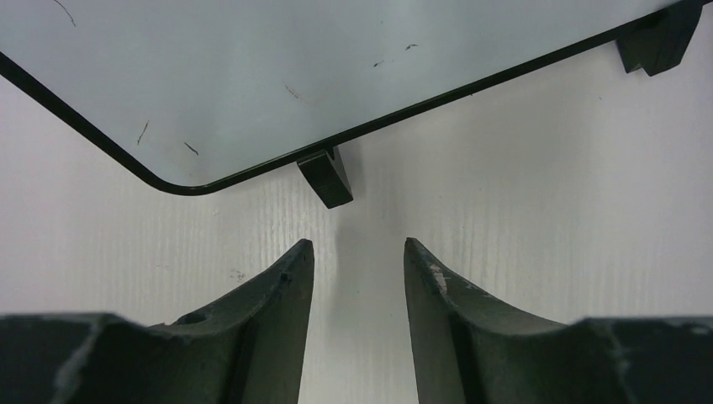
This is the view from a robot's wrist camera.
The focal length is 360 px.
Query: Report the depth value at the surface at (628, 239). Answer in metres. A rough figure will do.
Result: 0.18 meters.
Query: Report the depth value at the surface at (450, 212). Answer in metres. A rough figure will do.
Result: 0.18 meters.
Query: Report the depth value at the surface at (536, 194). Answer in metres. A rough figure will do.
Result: 0.18 meters.
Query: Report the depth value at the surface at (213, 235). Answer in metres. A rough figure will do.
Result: 0.19 meters.
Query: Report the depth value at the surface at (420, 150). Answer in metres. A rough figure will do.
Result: 0.18 meters.
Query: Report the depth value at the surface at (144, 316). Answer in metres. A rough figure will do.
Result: 0.19 meters.
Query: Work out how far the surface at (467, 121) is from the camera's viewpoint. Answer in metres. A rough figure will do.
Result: 0.18 meters.
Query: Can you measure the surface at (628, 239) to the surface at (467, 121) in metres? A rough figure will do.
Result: 0.10 meters.
